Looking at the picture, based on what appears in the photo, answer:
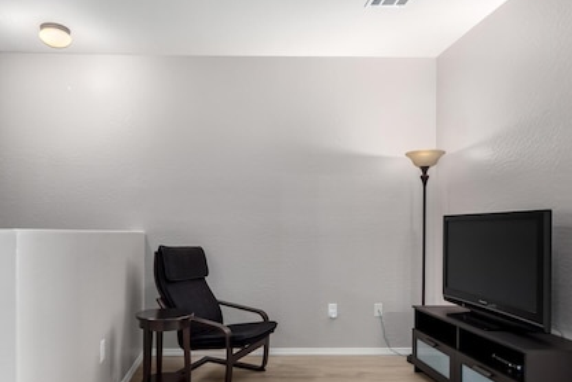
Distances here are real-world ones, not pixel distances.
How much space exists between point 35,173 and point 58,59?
1.02 m

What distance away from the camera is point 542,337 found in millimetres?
2526

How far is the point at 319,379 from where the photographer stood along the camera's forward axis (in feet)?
10.4

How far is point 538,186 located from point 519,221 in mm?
349

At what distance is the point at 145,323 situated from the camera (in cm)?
249

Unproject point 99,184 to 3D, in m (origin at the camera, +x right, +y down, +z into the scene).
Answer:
(-1.65, -0.06, 3.70)

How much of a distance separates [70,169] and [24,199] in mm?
491

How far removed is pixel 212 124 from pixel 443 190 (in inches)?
83.7

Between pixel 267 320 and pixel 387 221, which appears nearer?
pixel 267 320

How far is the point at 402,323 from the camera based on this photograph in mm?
3960

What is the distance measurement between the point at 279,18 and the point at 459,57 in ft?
5.08

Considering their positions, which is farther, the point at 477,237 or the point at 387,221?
the point at 387,221

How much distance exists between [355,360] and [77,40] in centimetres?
352

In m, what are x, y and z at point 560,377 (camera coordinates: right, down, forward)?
(1.32, 0.91, 2.23)

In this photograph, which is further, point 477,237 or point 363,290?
point 363,290

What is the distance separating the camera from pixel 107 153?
3.73 m

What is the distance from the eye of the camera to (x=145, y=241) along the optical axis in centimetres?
374

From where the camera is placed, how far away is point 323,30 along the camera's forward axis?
140 inches

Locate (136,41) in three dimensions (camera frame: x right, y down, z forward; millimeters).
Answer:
(-1232, -1216, 3574)

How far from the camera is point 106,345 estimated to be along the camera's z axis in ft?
8.14

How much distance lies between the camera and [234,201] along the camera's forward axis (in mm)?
3872
